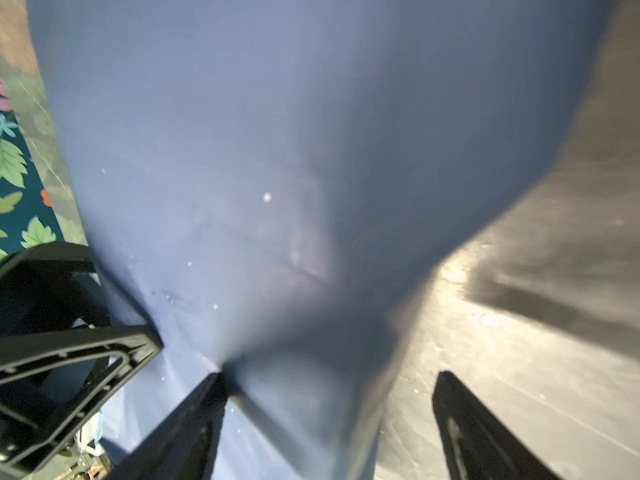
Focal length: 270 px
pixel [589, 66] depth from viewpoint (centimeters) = 7
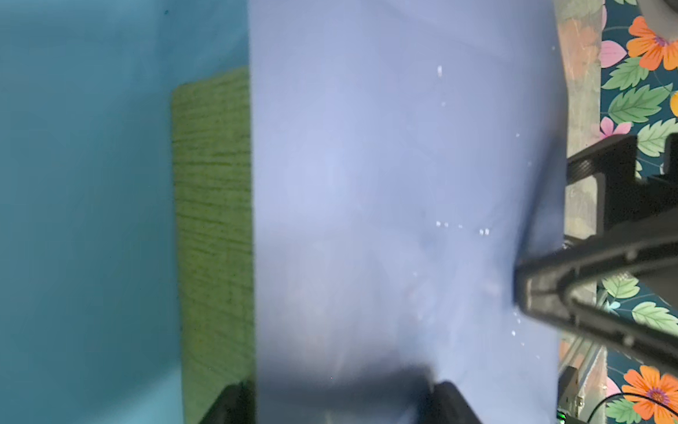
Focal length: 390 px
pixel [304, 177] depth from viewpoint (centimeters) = 6
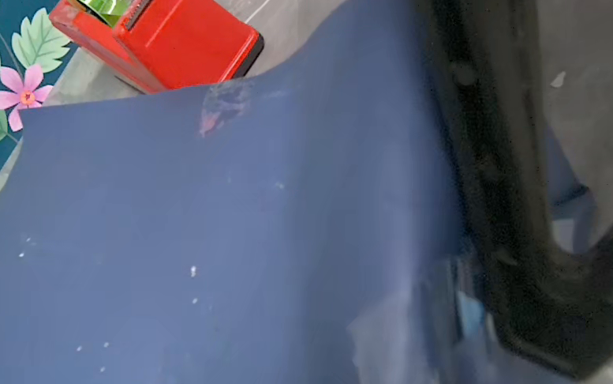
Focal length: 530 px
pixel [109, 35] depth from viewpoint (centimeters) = 30
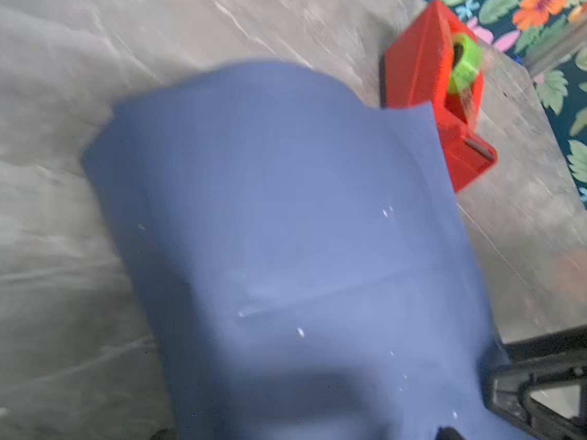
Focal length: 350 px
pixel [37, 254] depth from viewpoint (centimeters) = 15
